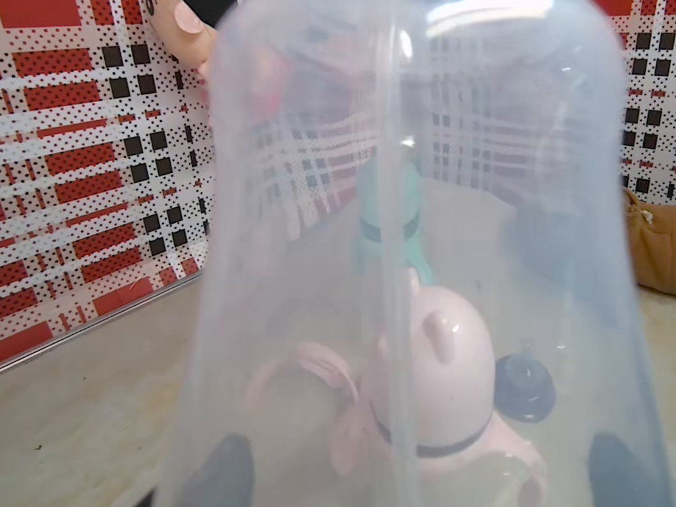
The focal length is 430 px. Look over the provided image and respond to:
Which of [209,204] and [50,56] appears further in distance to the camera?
[209,204]

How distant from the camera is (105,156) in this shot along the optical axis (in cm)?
58.5

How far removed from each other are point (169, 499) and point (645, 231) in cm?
52.2

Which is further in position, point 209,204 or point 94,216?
point 209,204

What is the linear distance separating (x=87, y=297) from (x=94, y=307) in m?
0.017

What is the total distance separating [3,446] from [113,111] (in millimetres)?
339

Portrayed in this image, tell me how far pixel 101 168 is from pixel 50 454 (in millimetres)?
306

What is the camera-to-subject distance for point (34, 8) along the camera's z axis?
1.593ft

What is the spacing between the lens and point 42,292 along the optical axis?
59.4 cm

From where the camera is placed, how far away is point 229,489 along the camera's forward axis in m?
0.092

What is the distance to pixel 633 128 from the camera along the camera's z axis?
1.945 ft

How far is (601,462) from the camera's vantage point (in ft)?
0.266

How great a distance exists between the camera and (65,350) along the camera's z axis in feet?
1.788

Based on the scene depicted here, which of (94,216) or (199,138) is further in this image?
(199,138)

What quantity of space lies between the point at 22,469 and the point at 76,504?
0.071 metres

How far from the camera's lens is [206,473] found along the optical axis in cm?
8.7

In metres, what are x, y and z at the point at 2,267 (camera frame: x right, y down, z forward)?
(-0.361, 0.009, 0.558)

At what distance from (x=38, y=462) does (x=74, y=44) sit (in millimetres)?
391

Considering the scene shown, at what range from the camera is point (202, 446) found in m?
0.153

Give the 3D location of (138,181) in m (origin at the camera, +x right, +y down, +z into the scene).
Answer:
(-0.254, -0.093, 0.621)

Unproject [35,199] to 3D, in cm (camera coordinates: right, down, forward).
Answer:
(-33.1, -6.2, 55.3)
